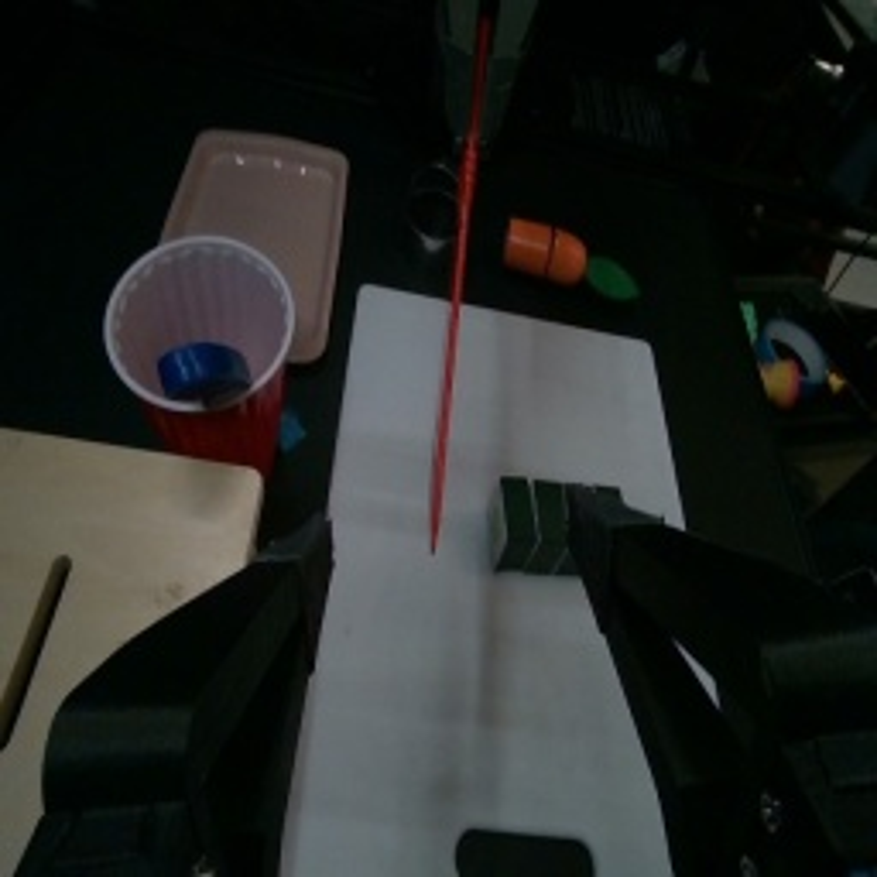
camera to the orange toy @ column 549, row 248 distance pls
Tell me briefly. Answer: Depth: 465 mm.
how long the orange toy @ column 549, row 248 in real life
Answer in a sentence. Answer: I make the orange toy @ column 549, row 248 about 72 mm.
